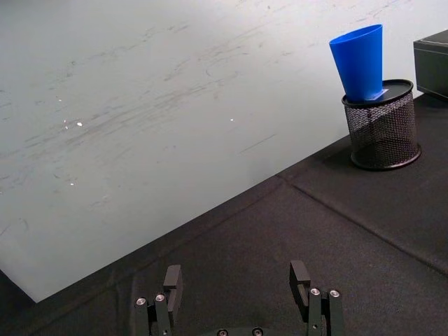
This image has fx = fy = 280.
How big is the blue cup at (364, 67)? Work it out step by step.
Real size ≈ 10.3 cm
Opposite edges: (354, 30), (374, 102)
Apparent size = √((374 - 354)² + (102 - 30)²) = 75 px
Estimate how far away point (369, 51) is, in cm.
32.9
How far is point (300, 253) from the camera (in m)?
0.30
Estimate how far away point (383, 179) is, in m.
0.35
